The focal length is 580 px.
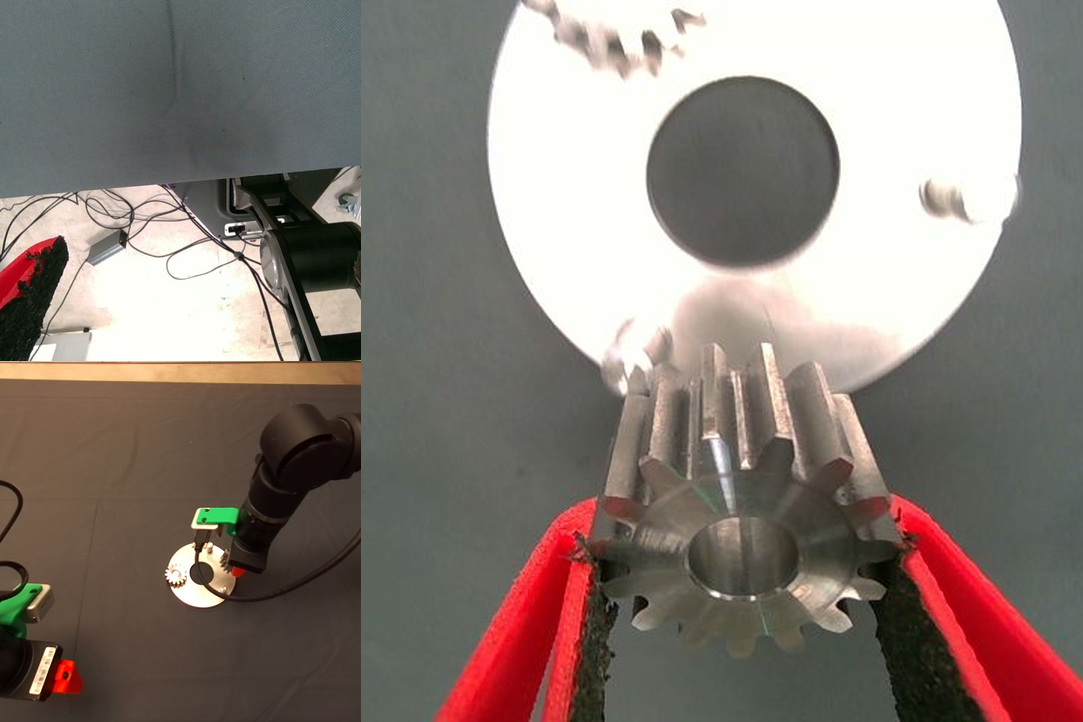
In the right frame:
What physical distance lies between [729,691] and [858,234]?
7.35 inches

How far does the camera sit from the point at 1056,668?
62 millimetres

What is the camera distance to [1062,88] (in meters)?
0.145

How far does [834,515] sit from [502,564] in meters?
0.177

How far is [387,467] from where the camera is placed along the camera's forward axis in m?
0.198

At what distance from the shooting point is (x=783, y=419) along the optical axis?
2.98 inches

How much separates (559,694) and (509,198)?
130 millimetres

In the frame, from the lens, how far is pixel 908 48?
0.138m

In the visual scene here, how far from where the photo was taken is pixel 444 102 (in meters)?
0.152

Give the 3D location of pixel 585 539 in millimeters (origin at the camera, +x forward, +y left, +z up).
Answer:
(77, 18, -24)

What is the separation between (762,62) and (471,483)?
162mm

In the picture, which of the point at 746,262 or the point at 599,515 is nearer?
the point at 599,515

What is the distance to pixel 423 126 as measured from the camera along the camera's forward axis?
155 millimetres

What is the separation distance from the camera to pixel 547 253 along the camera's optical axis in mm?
160

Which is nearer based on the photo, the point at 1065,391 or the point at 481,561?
the point at 1065,391

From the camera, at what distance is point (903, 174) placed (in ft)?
0.485

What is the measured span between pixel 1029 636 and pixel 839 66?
125mm

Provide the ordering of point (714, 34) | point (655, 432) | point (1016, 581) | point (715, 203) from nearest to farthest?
1. point (655, 432)
2. point (714, 34)
3. point (715, 203)
4. point (1016, 581)

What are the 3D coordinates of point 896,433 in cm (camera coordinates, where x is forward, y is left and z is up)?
(18.3, -5.4, -2.3)

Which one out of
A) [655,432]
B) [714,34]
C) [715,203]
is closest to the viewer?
[655,432]

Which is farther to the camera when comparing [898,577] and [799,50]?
[799,50]

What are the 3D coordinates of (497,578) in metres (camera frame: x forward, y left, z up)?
(0.216, 0.087, -0.084)

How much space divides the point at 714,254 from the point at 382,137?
0.099 metres
